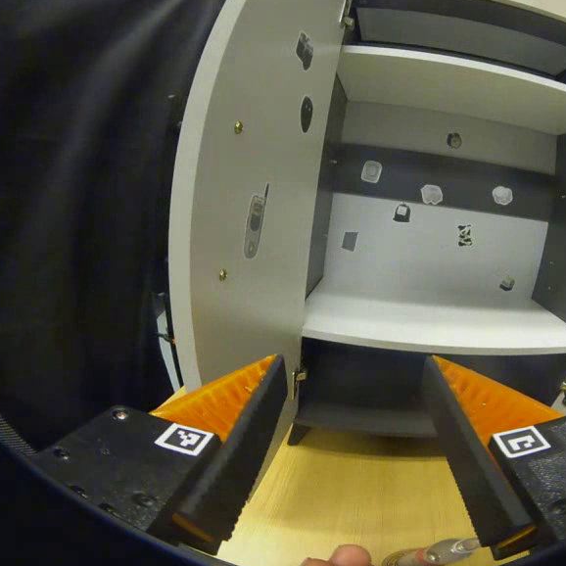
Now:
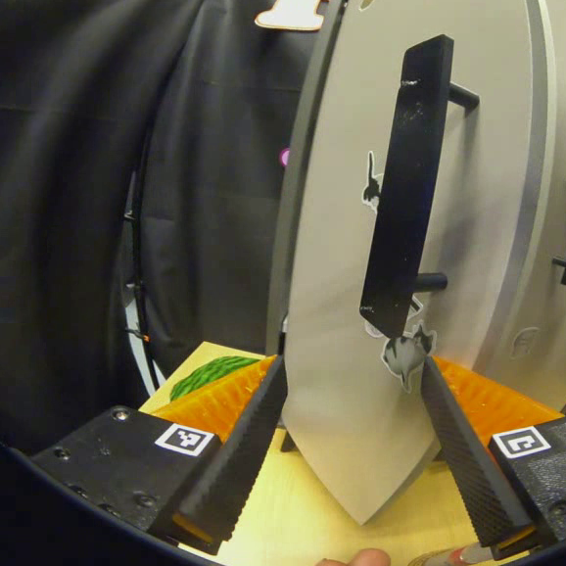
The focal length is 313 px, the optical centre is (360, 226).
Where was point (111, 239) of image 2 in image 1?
[141, 251]
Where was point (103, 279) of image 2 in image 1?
[135, 288]
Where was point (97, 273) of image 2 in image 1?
[129, 282]
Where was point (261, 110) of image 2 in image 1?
hidden
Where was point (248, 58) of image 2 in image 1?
hidden
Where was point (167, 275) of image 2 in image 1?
hidden
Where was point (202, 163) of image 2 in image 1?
hidden
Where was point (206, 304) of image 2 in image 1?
hidden
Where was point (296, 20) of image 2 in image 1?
hidden
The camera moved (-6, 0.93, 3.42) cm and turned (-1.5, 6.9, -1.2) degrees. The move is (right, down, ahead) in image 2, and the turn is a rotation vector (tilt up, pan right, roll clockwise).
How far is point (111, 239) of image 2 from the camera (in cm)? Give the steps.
In image 1: (141, 251)
Lens distortion: too large to triangulate
Depth by eye ≈ 53.0 cm
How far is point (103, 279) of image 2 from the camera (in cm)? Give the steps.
In image 1: (135, 288)
Lens distortion: too large to triangulate
Depth by eye ≈ 51.5 cm
